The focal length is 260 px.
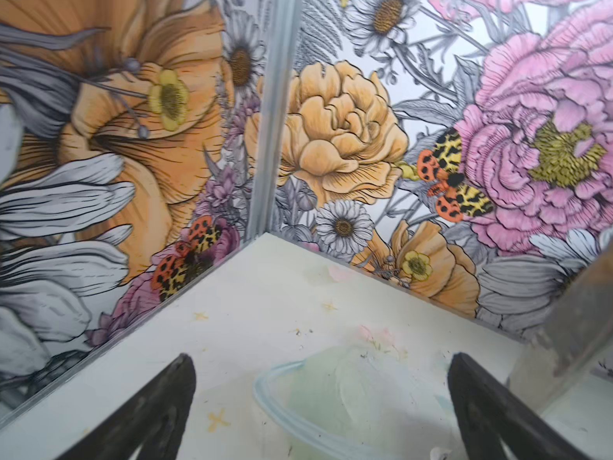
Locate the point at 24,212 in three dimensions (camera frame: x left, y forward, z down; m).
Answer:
(0.248, 0.250, -0.015)

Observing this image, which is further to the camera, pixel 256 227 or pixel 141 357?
pixel 256 227

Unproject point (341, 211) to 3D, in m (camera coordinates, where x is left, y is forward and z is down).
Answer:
(-0.076, 0.560, -0.038)

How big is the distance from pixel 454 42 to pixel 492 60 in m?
0.062

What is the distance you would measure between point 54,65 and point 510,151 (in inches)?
22.27

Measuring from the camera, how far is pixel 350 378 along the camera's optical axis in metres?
0.343

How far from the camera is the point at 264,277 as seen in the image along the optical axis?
0.477 m

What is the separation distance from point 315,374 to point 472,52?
0.494 metres

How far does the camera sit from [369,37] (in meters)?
0.431

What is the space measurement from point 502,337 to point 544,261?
145 millimetres

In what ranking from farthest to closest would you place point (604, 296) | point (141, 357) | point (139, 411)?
1. point (141, 357)
2. point (604, 296)
3. point (139, 411)

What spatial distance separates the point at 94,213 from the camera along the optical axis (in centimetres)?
30.3

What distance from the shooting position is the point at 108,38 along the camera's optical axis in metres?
0.256

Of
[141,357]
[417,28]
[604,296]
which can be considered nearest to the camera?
[604,296]

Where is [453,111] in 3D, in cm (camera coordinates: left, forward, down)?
(-24.5, 41.4, -18.4)

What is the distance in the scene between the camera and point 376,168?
1.633 ft

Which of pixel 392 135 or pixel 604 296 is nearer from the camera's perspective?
pixel 604 296

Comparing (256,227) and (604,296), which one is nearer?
(604,296)

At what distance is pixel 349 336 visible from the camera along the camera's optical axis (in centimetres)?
39.9

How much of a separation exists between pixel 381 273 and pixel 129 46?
1.722 feet

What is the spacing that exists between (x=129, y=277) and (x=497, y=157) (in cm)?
58.0

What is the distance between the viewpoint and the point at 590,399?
1.246ft

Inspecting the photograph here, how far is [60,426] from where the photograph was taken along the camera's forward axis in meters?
0.259
